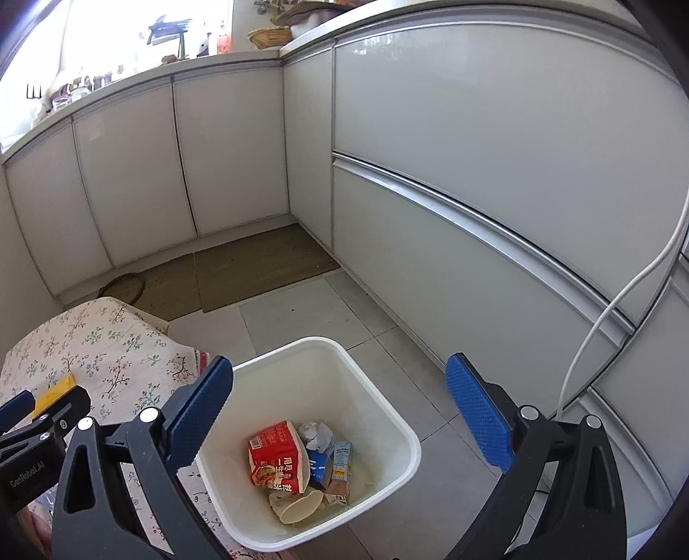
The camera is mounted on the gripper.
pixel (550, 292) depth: 26.1 centimeters
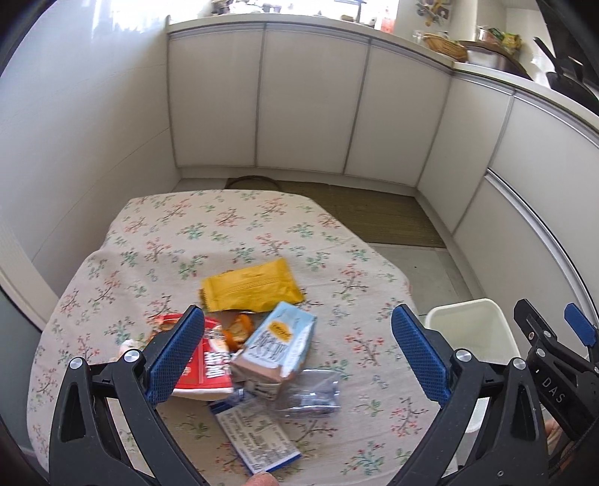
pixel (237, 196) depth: 47.1 centimeters
